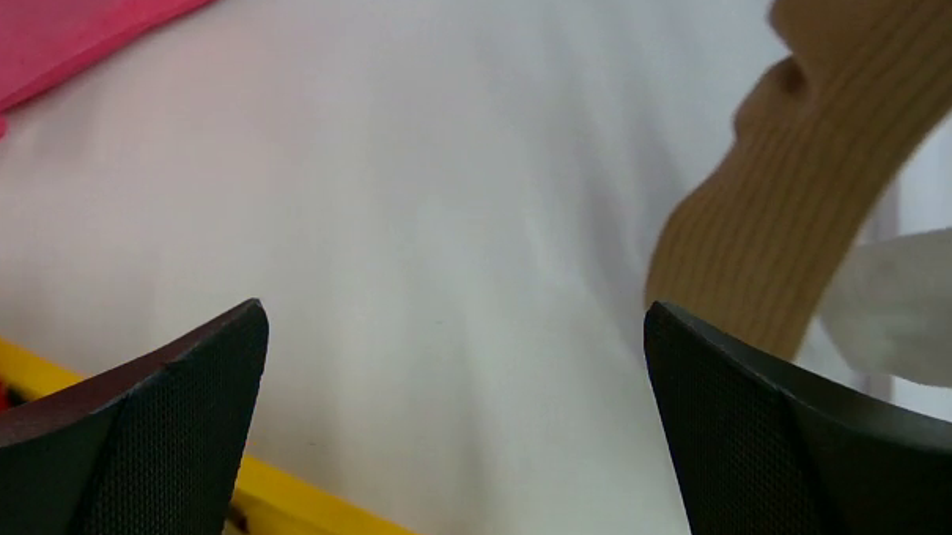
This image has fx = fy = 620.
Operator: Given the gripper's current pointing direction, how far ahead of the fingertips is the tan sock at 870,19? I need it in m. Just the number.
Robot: 0.102
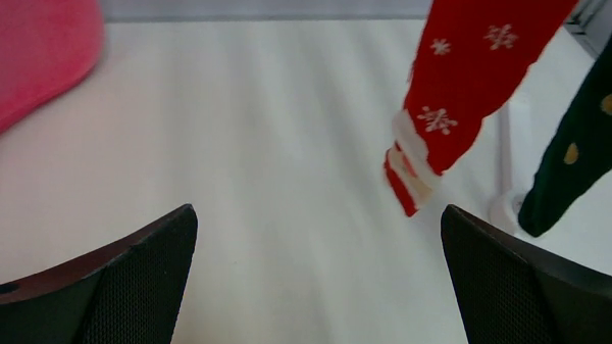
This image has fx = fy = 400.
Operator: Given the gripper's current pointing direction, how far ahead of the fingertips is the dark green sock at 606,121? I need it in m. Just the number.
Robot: 0.116
